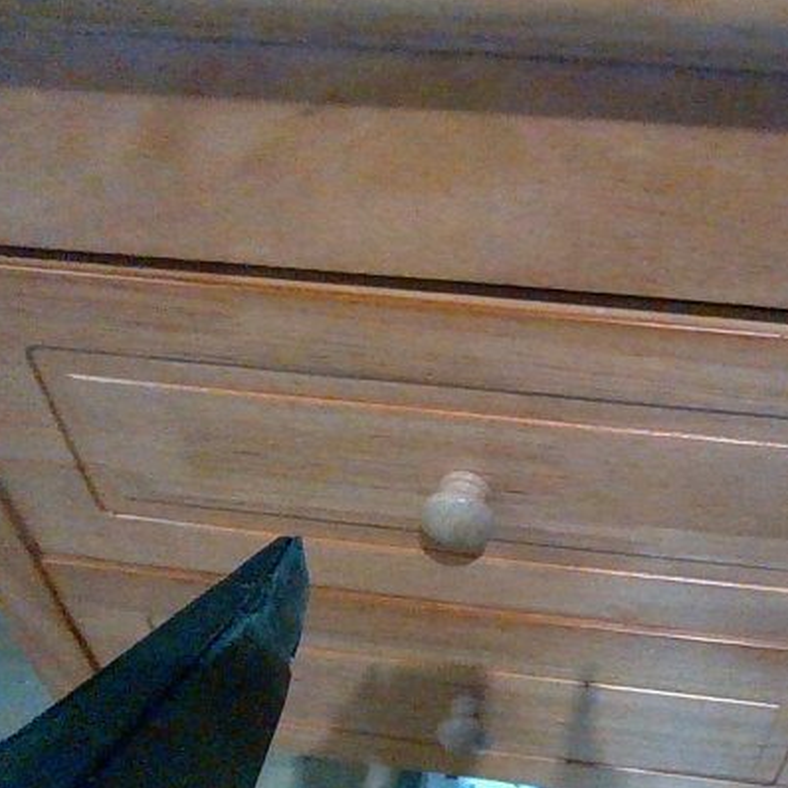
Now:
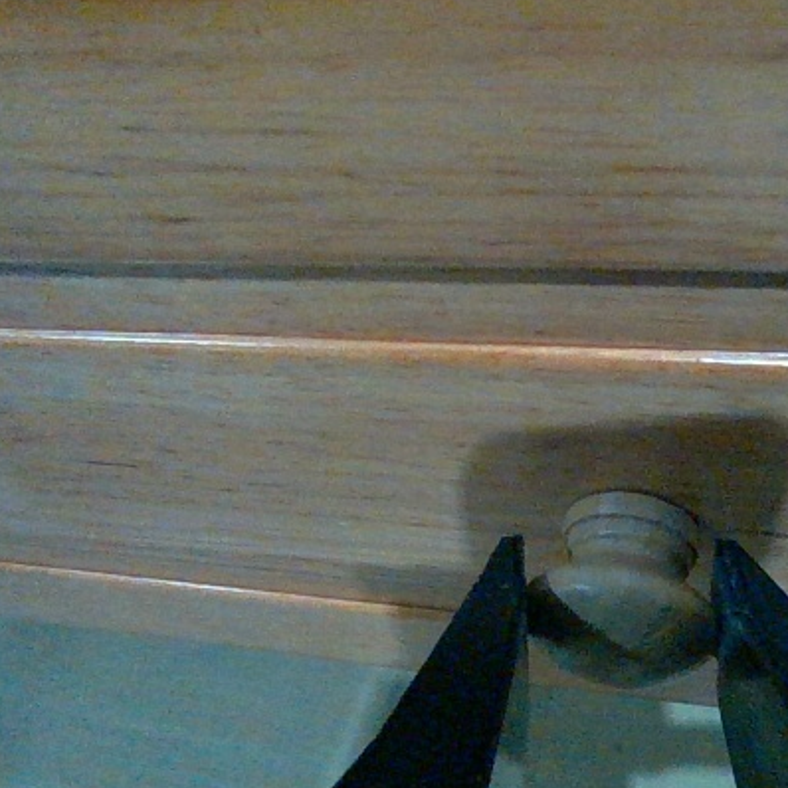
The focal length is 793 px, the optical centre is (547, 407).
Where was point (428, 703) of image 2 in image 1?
on the gripper
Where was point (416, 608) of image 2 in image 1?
out of view
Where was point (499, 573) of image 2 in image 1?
on the gripper
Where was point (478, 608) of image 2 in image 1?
on the gripper
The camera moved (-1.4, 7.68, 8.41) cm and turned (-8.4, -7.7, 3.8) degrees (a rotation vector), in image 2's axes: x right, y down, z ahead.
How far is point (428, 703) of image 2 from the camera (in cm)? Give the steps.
Match in image 1: it moves with the camera, so can't triangulate
Estimated depth ≈ 7.0 cm
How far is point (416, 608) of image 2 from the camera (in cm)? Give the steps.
Match in image 1: out of view, so can't triangulate
Estimated depth ≈ 14.2 cm
